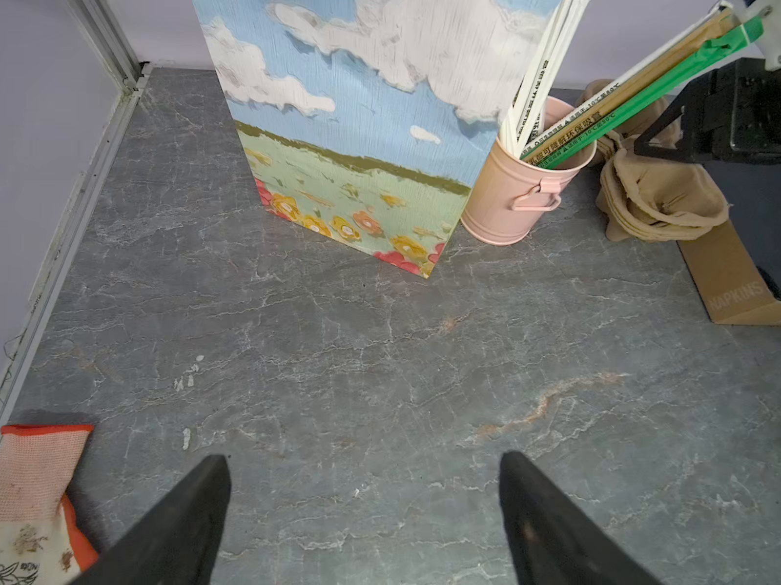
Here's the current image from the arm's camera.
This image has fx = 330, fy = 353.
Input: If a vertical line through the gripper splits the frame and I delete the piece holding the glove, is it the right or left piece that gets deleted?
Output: Left.
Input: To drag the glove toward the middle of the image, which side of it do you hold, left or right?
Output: Right.
